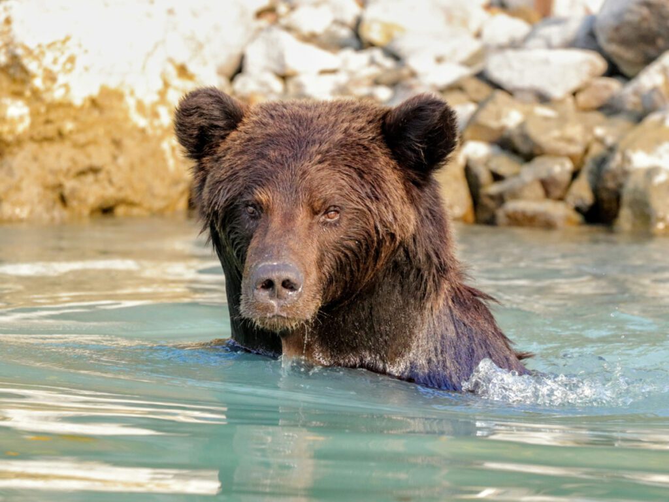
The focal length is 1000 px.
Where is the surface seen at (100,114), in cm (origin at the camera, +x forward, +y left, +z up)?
(1709, 400, 233)

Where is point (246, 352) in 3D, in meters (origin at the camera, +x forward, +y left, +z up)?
(6.07, 0.53, -0.62)

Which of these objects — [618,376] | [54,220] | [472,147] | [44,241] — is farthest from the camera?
[472,147]

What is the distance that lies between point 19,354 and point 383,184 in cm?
238

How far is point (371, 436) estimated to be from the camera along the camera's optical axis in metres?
4.10

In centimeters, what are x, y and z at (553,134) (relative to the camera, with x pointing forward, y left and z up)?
(1836, -402, 215)

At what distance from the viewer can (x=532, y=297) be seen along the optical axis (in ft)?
33.0

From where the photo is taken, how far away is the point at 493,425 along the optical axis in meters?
4.45

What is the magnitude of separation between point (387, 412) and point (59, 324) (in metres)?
3.85

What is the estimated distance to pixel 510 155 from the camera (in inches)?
747

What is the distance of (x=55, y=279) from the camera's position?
10.2 metres

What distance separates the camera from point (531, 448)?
3953mm

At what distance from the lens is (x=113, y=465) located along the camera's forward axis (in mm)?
3496

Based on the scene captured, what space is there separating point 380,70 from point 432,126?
1796cm

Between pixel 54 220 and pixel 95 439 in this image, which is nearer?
pixel 95 439

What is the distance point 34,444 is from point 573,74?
59.4 feet

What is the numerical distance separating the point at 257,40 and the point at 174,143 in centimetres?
569

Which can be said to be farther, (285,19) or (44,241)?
(285,19)

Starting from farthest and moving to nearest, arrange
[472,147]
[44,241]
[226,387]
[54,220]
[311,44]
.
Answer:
[311,44]
[472,147]
[54,220]
[44,241]
[226,387]

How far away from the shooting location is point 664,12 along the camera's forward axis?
19.6m

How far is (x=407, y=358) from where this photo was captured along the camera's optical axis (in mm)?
5707

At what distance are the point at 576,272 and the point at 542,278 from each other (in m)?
0.60

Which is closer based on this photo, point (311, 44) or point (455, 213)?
point (455, 213)
